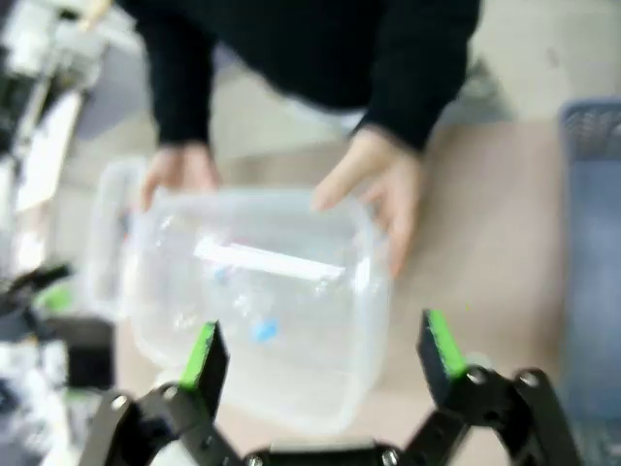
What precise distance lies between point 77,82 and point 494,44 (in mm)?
4318

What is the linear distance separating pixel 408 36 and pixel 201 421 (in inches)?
12.61

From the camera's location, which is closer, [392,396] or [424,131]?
[424,131]

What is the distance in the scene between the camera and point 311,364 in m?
0.396

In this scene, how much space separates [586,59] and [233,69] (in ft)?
6.443

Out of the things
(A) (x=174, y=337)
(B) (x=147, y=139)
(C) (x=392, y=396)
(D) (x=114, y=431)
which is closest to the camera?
(D) (x=114, y=431)

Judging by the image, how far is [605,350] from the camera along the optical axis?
0.261 meters

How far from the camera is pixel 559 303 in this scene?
0.301 m

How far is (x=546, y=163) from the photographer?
32.7 cm

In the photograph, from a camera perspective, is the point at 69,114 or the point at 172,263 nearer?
the point at 172,263

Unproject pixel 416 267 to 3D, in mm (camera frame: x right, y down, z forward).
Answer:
(124, 32, 400)

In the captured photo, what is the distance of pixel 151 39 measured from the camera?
43.0cm

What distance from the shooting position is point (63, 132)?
1.558 meters

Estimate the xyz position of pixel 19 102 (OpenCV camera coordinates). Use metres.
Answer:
(-3.360, -1.588, 2.819)

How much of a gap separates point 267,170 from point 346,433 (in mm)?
410

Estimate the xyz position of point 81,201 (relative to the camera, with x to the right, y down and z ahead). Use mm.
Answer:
(-2128, -357, 2767)

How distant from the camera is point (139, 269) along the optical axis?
1.370 feet

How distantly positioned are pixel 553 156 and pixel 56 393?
2.170m

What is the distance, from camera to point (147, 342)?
417mm

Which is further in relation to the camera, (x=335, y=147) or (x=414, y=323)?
(x=335, y=147)

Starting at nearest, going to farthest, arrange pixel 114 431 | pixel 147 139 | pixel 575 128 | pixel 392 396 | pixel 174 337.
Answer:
pixel 114 431 → pixel 575 128 → pixel 392 396 → pixel 174 337 → pixel 147 139

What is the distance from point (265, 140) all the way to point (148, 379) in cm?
138.9

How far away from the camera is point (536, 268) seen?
32.1cm
